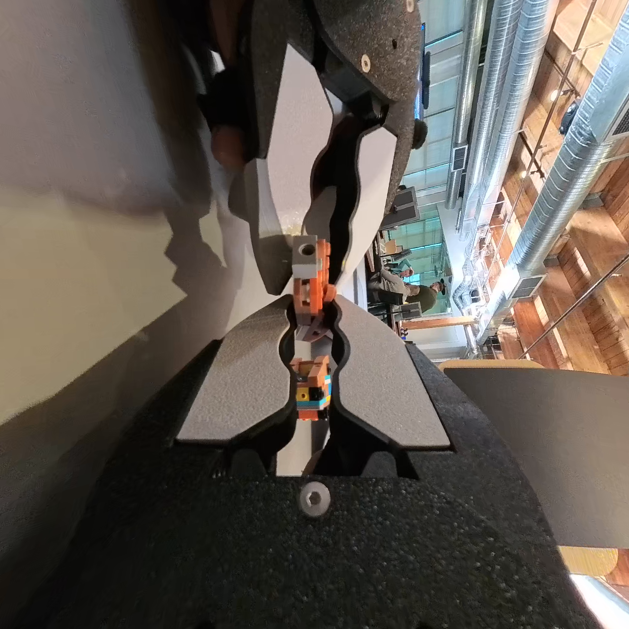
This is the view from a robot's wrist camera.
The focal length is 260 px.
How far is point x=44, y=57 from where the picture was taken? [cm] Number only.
8.5
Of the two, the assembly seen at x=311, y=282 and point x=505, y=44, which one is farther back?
point x=505, y=44
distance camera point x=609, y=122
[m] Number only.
1.986
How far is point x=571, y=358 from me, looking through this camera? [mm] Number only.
3714
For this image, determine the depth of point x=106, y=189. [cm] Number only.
9.9
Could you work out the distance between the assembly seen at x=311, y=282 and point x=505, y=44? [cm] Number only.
576.0
